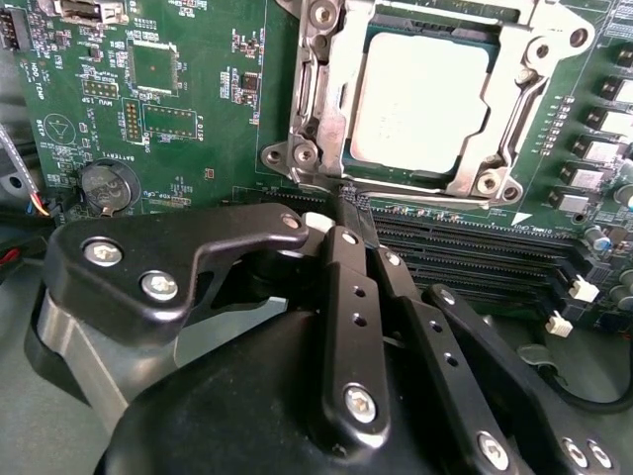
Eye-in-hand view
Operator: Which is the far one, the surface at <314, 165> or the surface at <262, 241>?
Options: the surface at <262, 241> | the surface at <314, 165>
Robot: the surface at <314, 165>
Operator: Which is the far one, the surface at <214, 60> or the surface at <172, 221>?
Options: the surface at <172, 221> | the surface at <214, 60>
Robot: the surface at <214, 60>
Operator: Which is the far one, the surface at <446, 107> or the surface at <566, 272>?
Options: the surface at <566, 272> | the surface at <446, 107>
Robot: the surface at <566, 272>
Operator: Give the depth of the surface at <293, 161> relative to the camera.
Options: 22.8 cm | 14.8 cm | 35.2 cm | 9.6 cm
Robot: 14.8 cm
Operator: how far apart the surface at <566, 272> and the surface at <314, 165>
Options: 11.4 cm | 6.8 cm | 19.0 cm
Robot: 11.4 cm
